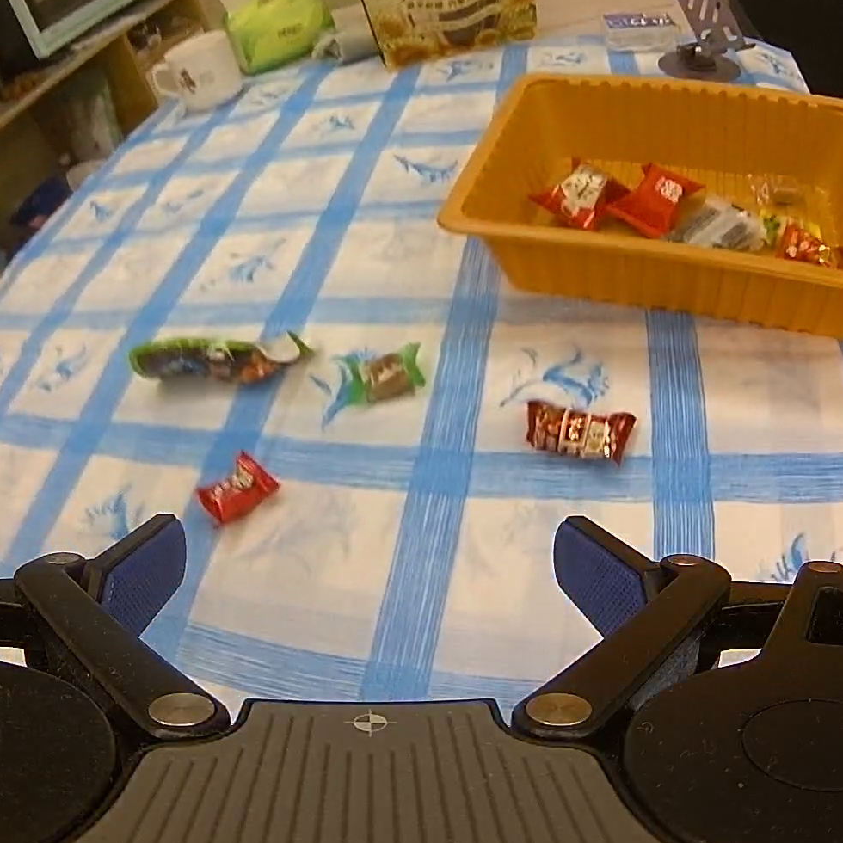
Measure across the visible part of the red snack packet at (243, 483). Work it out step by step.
Actual size ≈ 3.6 cm
Edges: (209, 513), (262, 468)
Apparent size = sqrt((262 - 209)^2 + (513 - 468)^2) = 70 px
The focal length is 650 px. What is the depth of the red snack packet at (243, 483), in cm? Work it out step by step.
Depth = focal length * actual size / apparent size = 650 * 3.6 / 70 = 33.4 cm
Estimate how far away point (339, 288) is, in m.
0.432
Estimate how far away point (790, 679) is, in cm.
5.4
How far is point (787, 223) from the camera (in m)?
0.351
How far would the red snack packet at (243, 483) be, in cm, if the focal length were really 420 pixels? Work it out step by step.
Depth = focal length * actual size / apparent size = 420 * 3.6 / 70 = 21.6 cm
